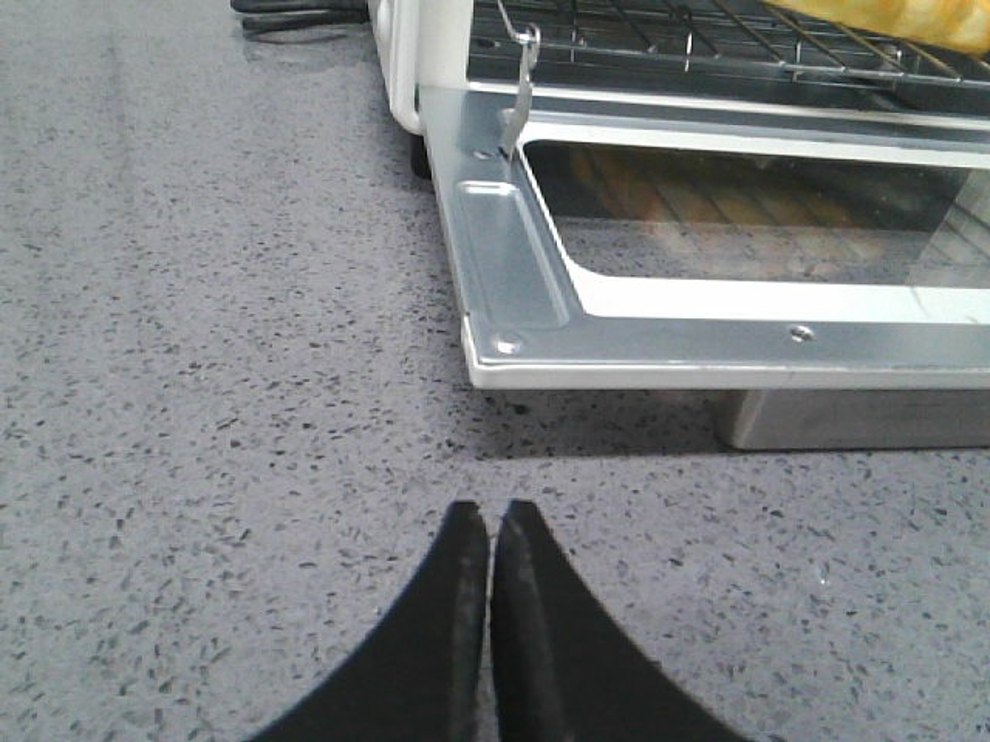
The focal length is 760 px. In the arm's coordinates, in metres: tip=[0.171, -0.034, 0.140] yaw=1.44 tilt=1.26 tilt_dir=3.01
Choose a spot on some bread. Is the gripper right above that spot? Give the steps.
Bread: at (964, 30)
Where the gripper would land: (485, 695)
Gap right in the picture ≈ 0.176 m
Gap up in the picture ≈ 0.230 m
Picture right, in the arm's axes = (cos(yaw), sin(yaw)) = (cos(1.44), sin(1.44)) = (0.130, 0.991)
Picture up, in the arm's axes = (-sin(yaw), cos(yaw)) = (-0.991, 0.130)
Move = gap right × picture right + gap up × picture up = 0.176 × (0.130, 0.991) + 0.230 × (-0.991, 0.130) = (-0.205, 0.204) m
New position = tip + move = (0.171, -0.034) + (-0.205, 0.204) = (-0.034, 0.170) m
Distance to move = √((-0.205)² + 0.204²) = 0.289 m
Lined up (within 0.02 m)? 0.289 ≥ 0.02, so no
